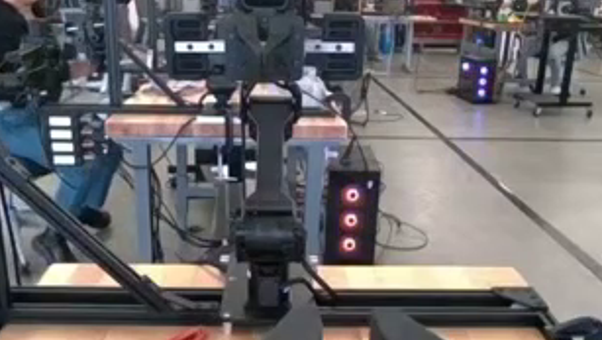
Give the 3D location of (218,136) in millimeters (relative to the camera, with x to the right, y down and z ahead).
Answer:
(-257, -101, 1994)

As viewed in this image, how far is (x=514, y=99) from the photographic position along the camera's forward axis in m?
6.36

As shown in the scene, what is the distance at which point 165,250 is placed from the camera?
2.40 metres

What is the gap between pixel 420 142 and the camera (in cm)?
519.2

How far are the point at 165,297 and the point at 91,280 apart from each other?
173mm

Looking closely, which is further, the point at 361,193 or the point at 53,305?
the point at 361,193

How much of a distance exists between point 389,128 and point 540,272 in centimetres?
259.6

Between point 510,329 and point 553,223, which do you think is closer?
point 510,329

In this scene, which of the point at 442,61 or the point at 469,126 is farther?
the point at 442,61

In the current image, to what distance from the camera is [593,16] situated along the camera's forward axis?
562.2 centimetres

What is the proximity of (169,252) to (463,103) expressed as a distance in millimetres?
4505

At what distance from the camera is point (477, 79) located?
6.06 meters

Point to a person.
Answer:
(6, 28)

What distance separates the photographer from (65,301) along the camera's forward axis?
2.827 feet

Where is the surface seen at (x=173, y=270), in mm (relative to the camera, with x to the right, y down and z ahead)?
(-199, 156, 979)

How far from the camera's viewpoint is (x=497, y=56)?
233.94 inches

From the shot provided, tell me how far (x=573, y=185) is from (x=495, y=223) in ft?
3.38

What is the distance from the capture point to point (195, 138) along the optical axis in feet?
6.52
